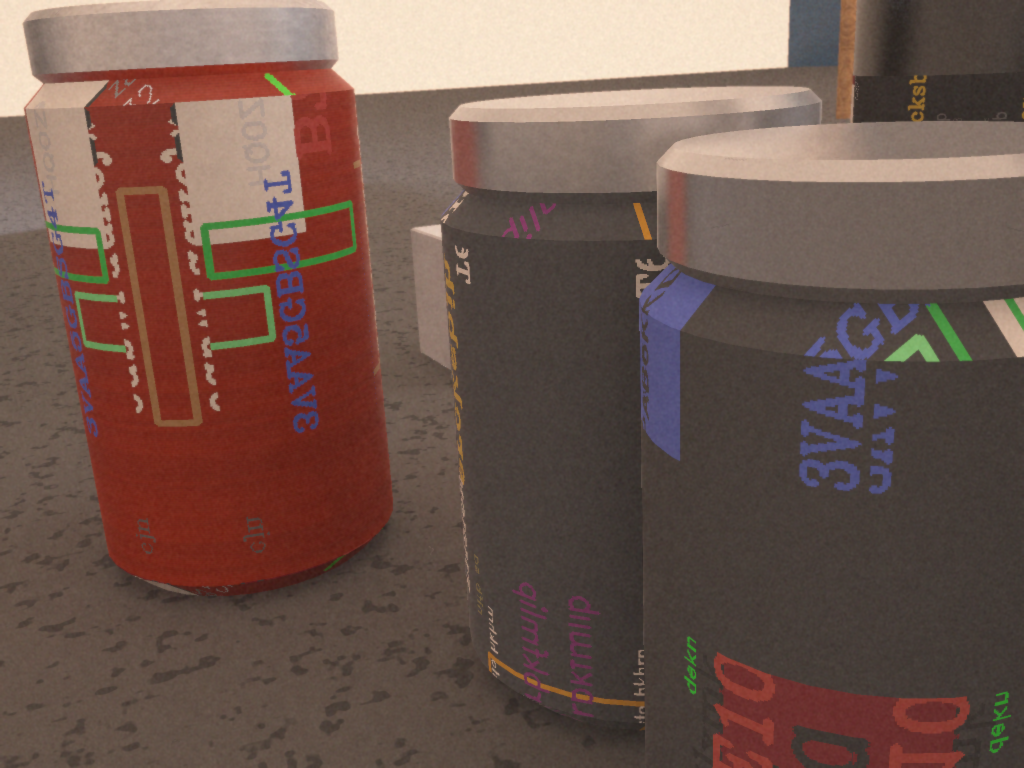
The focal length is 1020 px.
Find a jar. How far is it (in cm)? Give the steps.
Pixel: (214, 285)
Endpoints: (62, 309), (371, 280)
Span in pixels = √((371 - 62)² + (309 - 280)²) = 310 px
Real span ≈ 7.2 cm
Depth = focal length × real span / span in pixels = 1020 × 7.2 / 310 = 23.7 cm
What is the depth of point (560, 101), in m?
0.180
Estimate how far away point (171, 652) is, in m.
0.226
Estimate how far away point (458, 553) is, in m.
0.264
